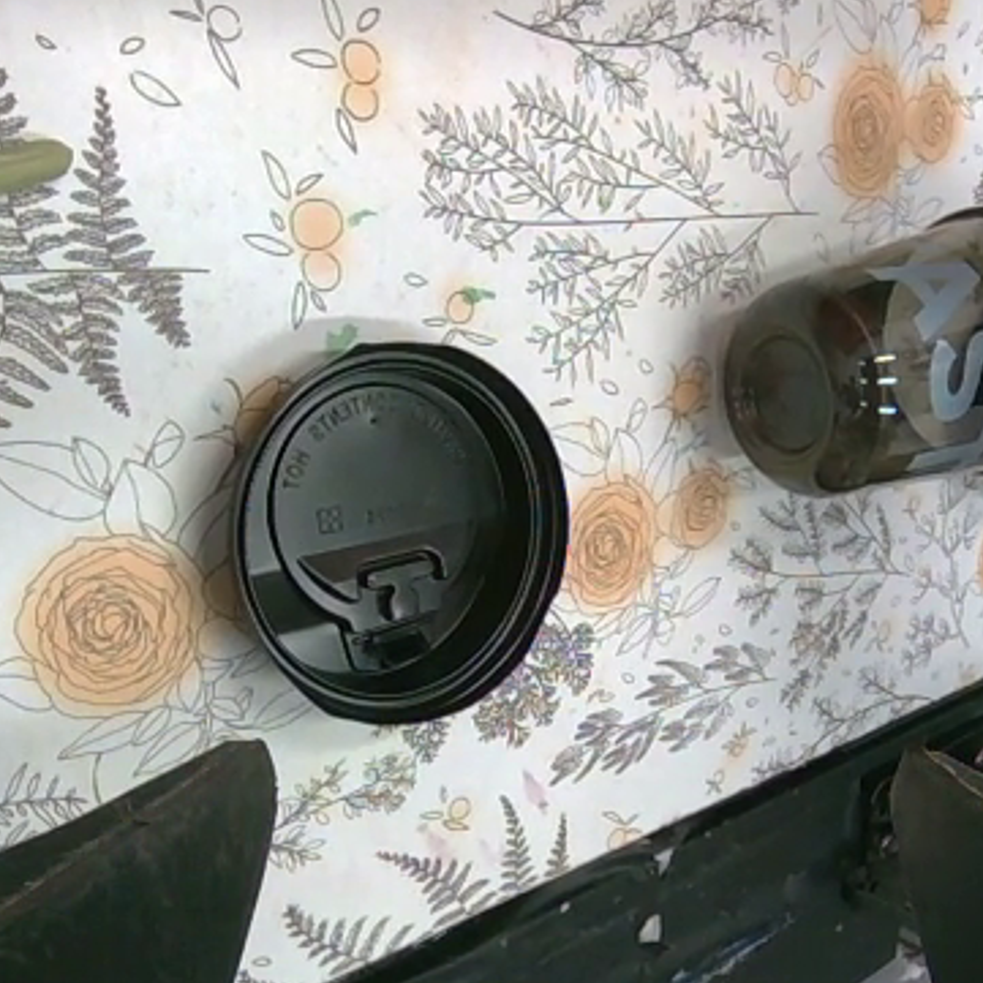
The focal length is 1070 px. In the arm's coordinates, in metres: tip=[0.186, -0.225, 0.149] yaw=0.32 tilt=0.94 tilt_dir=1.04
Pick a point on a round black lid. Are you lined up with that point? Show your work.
Round black lid: pixel (401, 543)
Going straight down, the gripper lands at: (169, 596)
Offset right in the image ≈ 0.056 m
Offset up in the image ≈ 0.005 m
Image right, in the arm's axes = (cos(yaw), sin(yaw)) = (cos(0.32), sin(0.32)) = (0.949, 0.315)
Image up, in the arm's axes = (-sin(yaw), cos(yaw)) = (-0.315, 0.949)
Move = offset right * image right + offset up * image up = 0.056 * (0.949, 0.315) + 0.005 * (-0.315, 0.949) = (0.052, 0.022) m
Goal = tip + move = (0.186, -0.225) + (0.052, 0.022) = (0.238, -0.203) m
Distance to move = sqrt(0.052^2 + 0.022^2) = 0.056 m
Lined up (within 0.02 m)? 0.056 >= 0.02, so no
